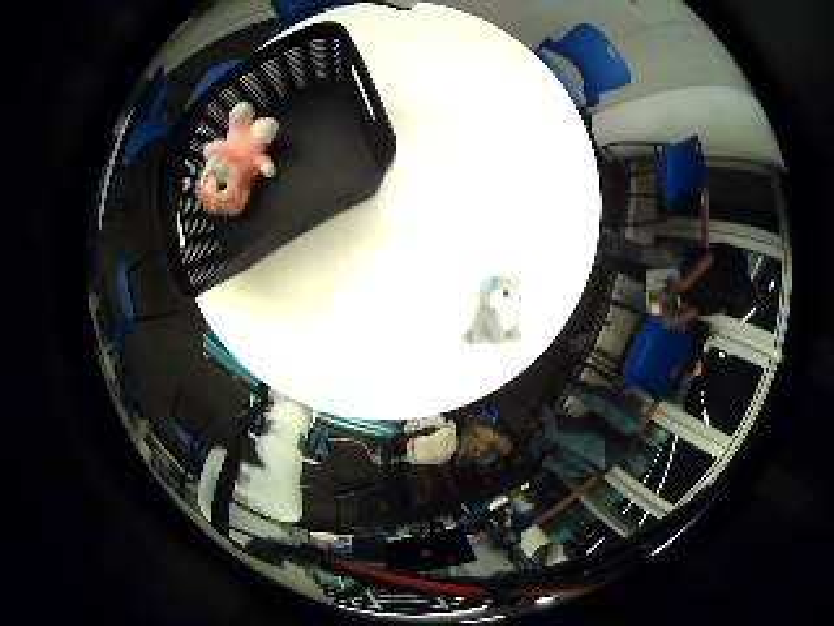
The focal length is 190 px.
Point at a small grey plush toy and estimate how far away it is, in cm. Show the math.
Pixel: (499, 303)
Edge pixels: (492, 277), (492, 342)
Size in the image = 342 - 277 = 65 px
Real size ≈ 12.0 cm
Depth = focal length × real size / size in the image = 190 × 12.0 / 65 = 35.1 cm
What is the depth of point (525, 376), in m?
1.51
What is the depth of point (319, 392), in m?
0.31
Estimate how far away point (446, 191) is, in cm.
34.1
